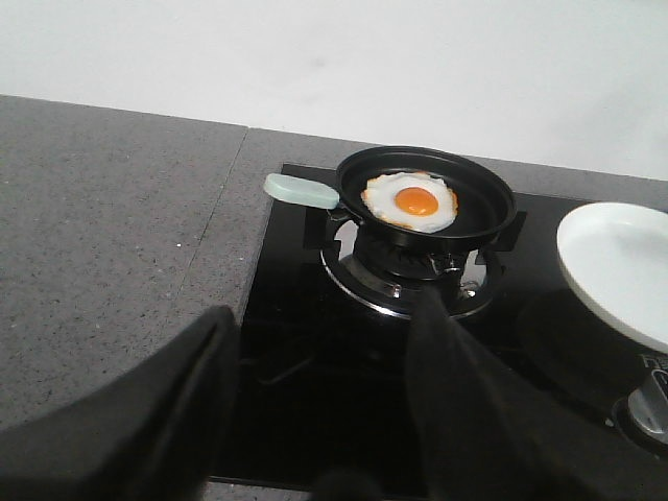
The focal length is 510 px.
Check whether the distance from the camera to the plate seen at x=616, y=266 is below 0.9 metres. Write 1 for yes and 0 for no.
1
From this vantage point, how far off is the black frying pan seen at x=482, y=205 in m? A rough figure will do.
0.49 metres
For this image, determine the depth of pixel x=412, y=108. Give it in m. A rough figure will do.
0.71 metres
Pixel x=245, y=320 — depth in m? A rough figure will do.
0.43 metres
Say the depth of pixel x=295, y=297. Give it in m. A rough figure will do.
0.45 metres
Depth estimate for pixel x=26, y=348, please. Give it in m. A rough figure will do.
0.38 metres
